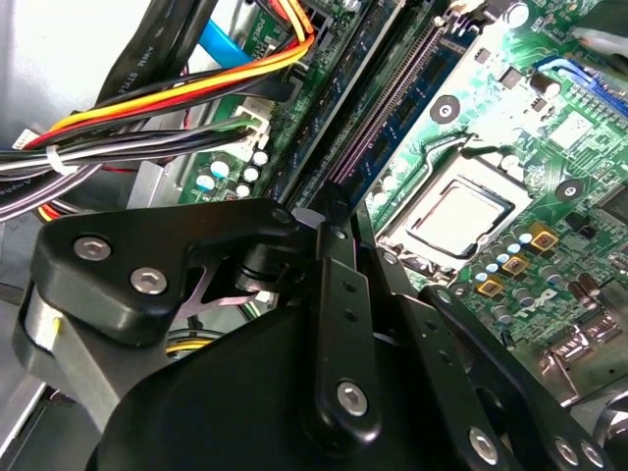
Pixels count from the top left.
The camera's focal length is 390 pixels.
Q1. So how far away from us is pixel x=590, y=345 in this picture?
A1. 23.3 cm.

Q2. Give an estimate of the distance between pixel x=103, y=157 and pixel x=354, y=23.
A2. 9.1 cm.

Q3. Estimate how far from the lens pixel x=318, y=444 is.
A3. 6.2 cm.

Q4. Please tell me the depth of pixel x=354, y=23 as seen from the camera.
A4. 13.0 cm.

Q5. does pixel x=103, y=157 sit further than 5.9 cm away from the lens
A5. Yes.

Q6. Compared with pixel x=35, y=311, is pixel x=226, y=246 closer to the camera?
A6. No.

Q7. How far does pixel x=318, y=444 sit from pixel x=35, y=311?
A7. 5.9 cm.

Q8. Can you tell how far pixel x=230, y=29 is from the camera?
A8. 14.5 cm.

